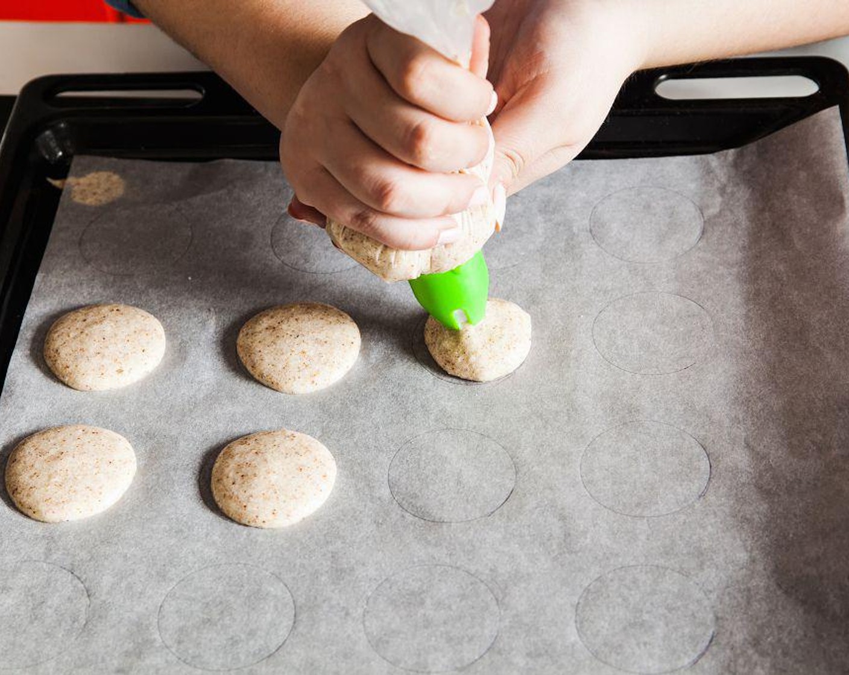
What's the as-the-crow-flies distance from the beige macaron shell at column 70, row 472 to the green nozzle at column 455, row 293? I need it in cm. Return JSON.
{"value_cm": 17.6}
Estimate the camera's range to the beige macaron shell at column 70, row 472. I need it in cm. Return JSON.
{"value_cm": 65.4}
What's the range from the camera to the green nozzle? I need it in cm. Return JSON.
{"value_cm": 66.9}
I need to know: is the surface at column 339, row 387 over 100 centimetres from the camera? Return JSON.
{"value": false}
